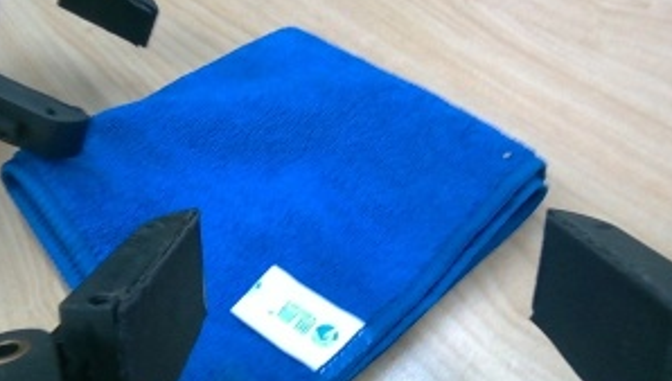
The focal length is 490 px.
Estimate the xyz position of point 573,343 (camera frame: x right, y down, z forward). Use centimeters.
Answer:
(4.3, 2.8, 8.8)

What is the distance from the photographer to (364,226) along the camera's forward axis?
0.166 m

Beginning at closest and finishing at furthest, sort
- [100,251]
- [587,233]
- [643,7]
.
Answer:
[587,233], [100,251], [643,7]

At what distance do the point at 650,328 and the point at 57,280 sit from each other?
18.8cm

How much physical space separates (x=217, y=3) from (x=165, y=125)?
0.445ft

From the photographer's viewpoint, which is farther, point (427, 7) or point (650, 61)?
point (427, 7)

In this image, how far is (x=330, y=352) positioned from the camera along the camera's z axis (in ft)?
0.458

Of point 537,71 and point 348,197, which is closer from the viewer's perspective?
point 348,197

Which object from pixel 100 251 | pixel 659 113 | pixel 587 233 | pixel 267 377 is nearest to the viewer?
pixel 587 233

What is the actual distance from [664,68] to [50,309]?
275mm

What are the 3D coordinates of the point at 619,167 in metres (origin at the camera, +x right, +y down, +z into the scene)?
(0.109, -0.009, 0.190)

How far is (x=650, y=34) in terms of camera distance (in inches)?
9.47

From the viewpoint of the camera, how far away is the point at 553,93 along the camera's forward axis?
220mm

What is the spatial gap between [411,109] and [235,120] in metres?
0.070

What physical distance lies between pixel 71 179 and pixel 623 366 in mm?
189

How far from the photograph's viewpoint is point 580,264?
0.085 metres

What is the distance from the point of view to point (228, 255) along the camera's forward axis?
0.539 ft

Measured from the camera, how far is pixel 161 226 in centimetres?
8.8

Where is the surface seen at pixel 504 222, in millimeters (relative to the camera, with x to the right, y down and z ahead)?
(54, 10, 158)

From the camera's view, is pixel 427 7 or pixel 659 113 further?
pixel 427 7

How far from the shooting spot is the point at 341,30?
0.268 meters

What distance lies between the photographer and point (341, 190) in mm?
176

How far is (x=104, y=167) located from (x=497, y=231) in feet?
0.488
